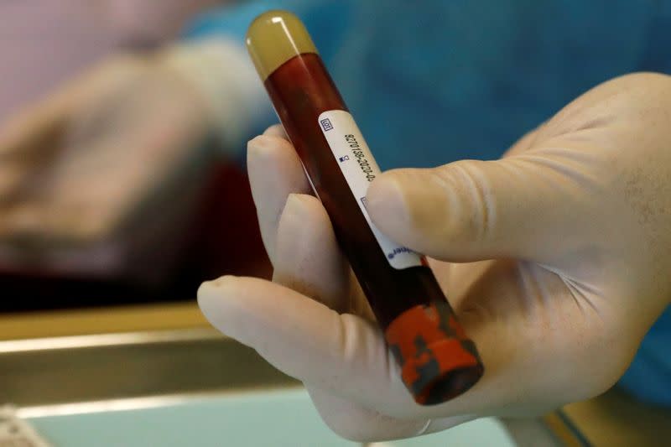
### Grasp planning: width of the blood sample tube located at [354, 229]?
17 millimetres

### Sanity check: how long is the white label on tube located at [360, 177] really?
42 millimetres

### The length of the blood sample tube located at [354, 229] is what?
103 millimetres

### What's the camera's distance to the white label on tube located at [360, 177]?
219 millimetres

